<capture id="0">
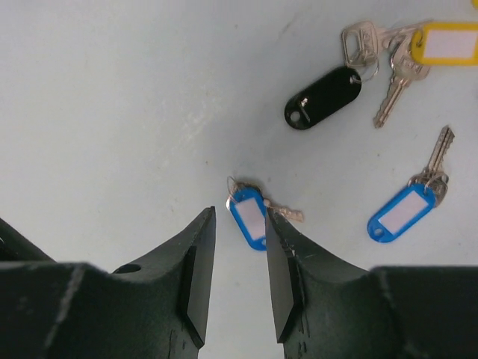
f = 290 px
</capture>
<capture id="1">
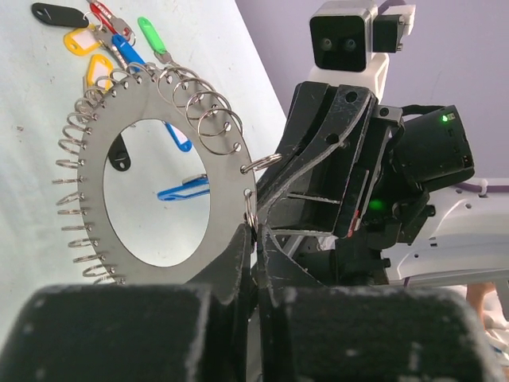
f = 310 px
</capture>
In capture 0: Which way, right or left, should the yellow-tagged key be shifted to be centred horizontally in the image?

left

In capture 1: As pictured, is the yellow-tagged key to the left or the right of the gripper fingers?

left

